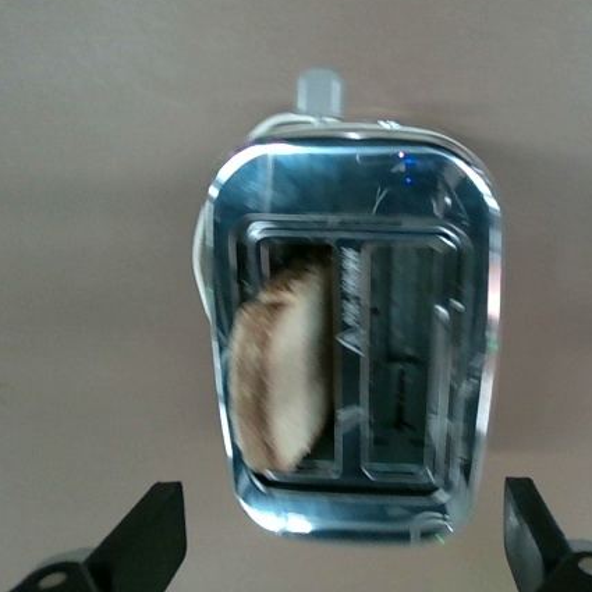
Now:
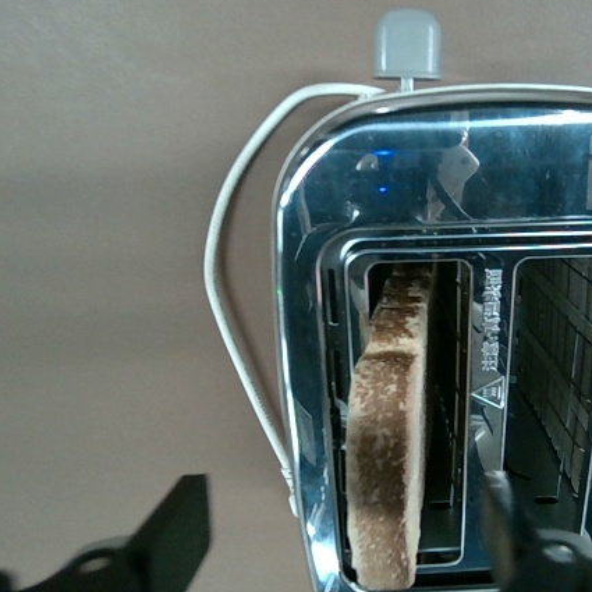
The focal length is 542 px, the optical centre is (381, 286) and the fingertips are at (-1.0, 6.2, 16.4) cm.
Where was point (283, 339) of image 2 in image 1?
[210, 290]
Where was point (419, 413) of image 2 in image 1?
[302, 351]
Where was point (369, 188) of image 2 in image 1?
[265, 189]
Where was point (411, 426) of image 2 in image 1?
[278, 350]
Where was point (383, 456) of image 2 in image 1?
[253, 364]
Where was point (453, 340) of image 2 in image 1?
[332, 302]
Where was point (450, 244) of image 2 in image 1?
[321, 231]
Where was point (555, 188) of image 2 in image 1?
[389, 196]
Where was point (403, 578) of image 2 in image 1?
[270, 457]
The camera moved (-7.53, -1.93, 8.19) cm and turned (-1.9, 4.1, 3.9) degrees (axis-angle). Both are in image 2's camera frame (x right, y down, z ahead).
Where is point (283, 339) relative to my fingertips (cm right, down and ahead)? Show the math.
Same point in image 1: (210, 290)
Lens distortion: small
Without the rotation = (210, 290) rotated by (1.9, -4.1, -3.9) degrees = (166, 285)
Disparity in x = 166 − 283 = -117 px
Pixels from centre = 166 − 381 = -215 px
Depth = (focal length × move right − pixels from centre × move ahead) / disparity = (542 × (-7.53) − (-215) × 8.19) / (-117) = (-4081.26 − (-1760.85)) / (-117) = -2320.41 / (-117) = 19.8 cm
Right of the camera = (x − centre x) × depth / focal length = (283 − 381) × 19.8 / 542 = -3.6 cm
Down from the camera = (y − centre y) × depth / focal length = (339 − 286) × 19.8 / 542 = 1.9 cm
From the fingertips = (right, down, depth) − fingertips = (-3.6, 1.9, 19.8) − (-1.0, 6.2, 16.4) = (-2.6, -4.3, 3.4) cm
Between the fingers? no
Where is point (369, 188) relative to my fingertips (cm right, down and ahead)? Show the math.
Same point in image 1: (265, 189)
Lens distortion: small
Without the rotation = (265, 189) rotated by (1.9, -4.1, -3.9) degrees = (216, 178)
Disparity in x = 216 − 369 = -153 px
Pixels from centre = 216 − 381 = -165 px
Depth = (focal length × move right − pixels from centre × move ahead) / disparity = (542 × (-7.53) − (-165) × 8.19) / (-153) = (-4081.26 − (-1351.35)) / (-153) = -2729.91 / (-153) = 17.8 cm
Right of the camera = (x − centre x) × depth / focal length = (369 − 381) × 17.8 / 542 = -0.4 cm
Down from the camera = (y − centre y) × depth / focal length = (188 − 286) × 17.8 / 542 = -3.2 cm
From the fingertips = (right, down, depth) − fingertips = (-0.4, -3.2, 17.8) − (-1.0, 6.2, 16.4) = (0.6, -9.4, 1.4) cm
Between the fingers? no
